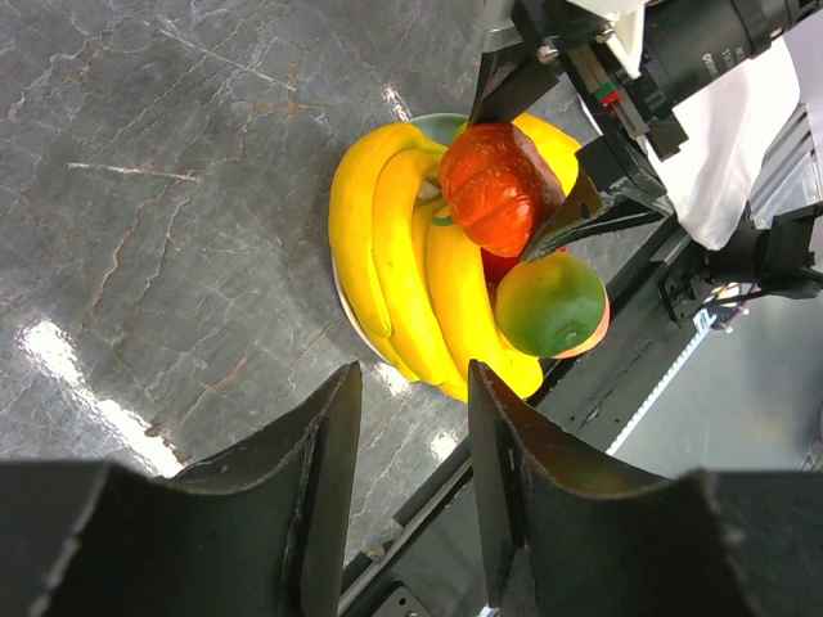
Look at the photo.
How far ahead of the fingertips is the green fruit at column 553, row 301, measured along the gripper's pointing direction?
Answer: 12.6 centimeters
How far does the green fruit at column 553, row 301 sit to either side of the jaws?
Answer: 8.7 centimeters to the right
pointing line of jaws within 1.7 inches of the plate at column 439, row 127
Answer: no
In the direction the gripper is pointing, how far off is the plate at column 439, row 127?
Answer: 27.0 centimeters
